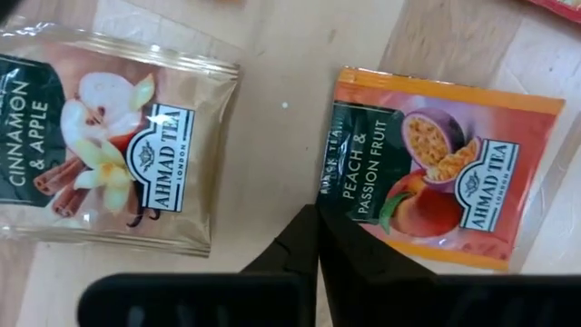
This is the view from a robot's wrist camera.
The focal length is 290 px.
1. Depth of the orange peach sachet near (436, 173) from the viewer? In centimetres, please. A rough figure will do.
10 centimetres
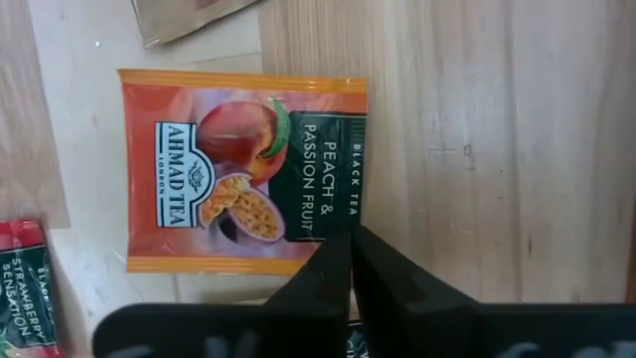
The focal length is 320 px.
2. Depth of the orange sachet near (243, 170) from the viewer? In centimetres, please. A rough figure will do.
10 centimetres
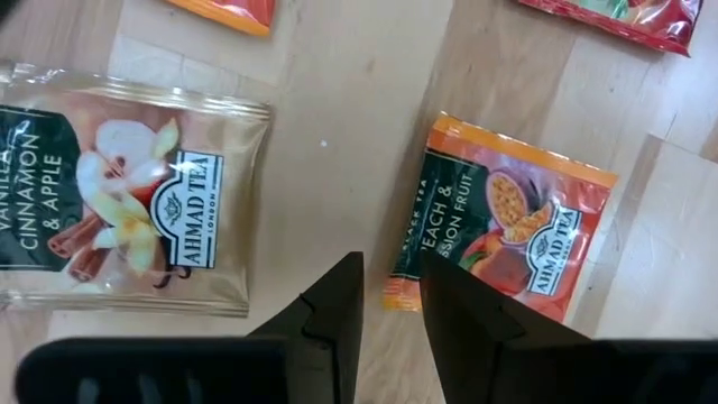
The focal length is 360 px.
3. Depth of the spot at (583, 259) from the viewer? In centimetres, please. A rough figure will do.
14 centimetres
